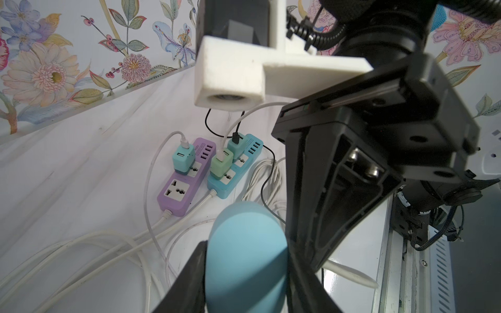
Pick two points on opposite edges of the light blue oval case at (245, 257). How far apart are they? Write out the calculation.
Real span ≈ 3.6 cm
Endpoints: (206, 257), (287, 257)
Span in pixels = 287 - 206 = 81 px
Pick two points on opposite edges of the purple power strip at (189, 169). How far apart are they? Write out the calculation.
Real span ≈ 15.7 cm
Endpoints: (168, 209), (206, 139)
Span in pixels = √((206 - 168)² + (209 - 139)²) = 80 px
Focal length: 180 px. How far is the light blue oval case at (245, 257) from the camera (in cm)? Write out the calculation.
Distance = focal length · real span / span in pixels = 180 · 3.6 / 81 = 8.0 cm
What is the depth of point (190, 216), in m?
0.311
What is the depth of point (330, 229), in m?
0.113
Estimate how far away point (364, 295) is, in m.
0.292
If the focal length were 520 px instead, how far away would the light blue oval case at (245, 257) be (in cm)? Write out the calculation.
Distance = focal length · real span / span in pixels = 520 · 3.6 / 81 = 23.1 cm
